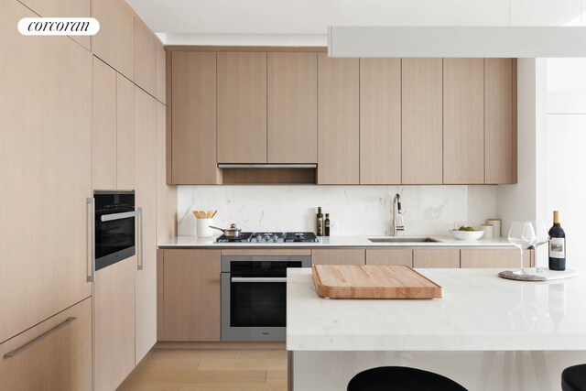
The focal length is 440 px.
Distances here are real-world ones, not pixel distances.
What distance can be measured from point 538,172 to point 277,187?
218 cm

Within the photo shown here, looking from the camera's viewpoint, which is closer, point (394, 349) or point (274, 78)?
point (394, 349)

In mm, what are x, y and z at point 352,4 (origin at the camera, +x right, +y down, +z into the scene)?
(406, -1296, 2973)

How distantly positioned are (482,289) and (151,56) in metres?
2.80

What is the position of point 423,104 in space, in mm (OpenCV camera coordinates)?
(1110, -771, 3734)

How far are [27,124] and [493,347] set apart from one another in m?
1.81

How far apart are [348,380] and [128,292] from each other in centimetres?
174

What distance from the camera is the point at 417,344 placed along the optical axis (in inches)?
47.1

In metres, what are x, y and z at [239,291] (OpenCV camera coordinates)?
(-0.42, 0.76, 3.47)

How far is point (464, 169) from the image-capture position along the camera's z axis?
375cm

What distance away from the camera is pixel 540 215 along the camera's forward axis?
348cm

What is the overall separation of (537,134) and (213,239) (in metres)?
2.74

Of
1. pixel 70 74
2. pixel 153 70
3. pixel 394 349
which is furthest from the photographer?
pixel 153 70

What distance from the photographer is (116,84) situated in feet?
8.61

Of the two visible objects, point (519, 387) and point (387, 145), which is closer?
point (519, 387)

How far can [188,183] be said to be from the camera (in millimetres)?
3727

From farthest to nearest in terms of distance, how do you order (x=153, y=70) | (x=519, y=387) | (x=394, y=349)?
(x=153, y=70) → (x=519, y=387) → (x=394, y=349)

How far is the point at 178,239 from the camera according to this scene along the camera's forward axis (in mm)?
3766

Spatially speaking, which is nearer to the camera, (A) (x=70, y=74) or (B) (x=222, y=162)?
(A) (x=70, y=74)

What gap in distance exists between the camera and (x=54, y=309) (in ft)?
6.23

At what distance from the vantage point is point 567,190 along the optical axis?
11.4 feet

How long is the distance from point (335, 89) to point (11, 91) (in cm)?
258

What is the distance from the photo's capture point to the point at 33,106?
1758 mm
